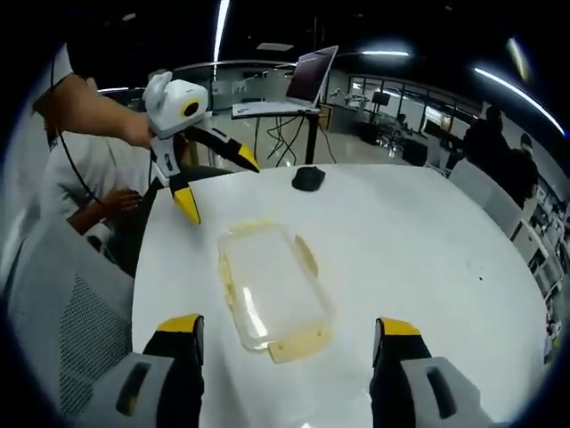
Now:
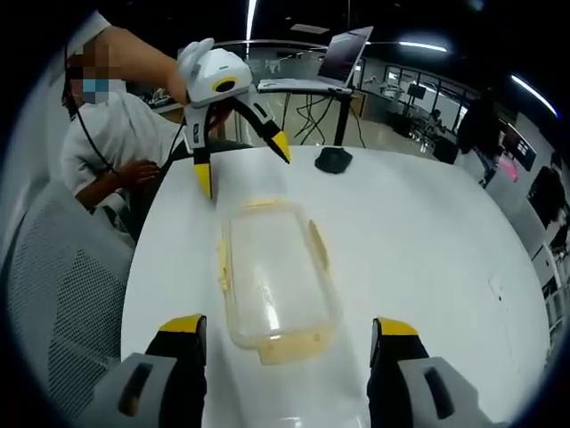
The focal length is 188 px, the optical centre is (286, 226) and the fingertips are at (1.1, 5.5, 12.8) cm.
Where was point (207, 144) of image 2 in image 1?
[182, 171]
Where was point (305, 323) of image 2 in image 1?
[305, 323]
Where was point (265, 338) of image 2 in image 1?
[272, 340]
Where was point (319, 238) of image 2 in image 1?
[307, 250]
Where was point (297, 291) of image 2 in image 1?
[294, 297]
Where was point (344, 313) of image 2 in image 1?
[338, 311]
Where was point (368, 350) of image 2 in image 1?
[370, 346]
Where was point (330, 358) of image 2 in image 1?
[333, 351]
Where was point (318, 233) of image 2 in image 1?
[306, 245]
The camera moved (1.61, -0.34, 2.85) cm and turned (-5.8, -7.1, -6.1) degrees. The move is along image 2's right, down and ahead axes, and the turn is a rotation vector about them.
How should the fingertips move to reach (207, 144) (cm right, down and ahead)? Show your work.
In image 1: (182, 171)
Lens distortion: too large to triangulate
Depth by eye ≈ 21.5 cm
Right of the camera ≈ -10.3 cm
Down from the camera ≈ -10.7 cm
From the fingertips = (right, down, depth) − fingertips = (-10.3, -10.7, 21.5) − (1.1, 5.5, 12.8) = (-11.4, -16.2, 8.7) cm
Between the fingers? no
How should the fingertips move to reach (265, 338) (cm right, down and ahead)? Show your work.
In image 1: (272, 340)
Lens distortion: too large to triangulate
Depth by eye ≈ 15.2 cm
Right of the camera ≈ -1.9 cm
Down from the camera ≈ 10.4 cm
From the fingertips = (right, down, depth) − fingertips = (-1.9, 10.4, 15.2) − (1.1, 5.5, 12.8) = (-3.0, 4.9, 2.4) cm
Between the fingers? no
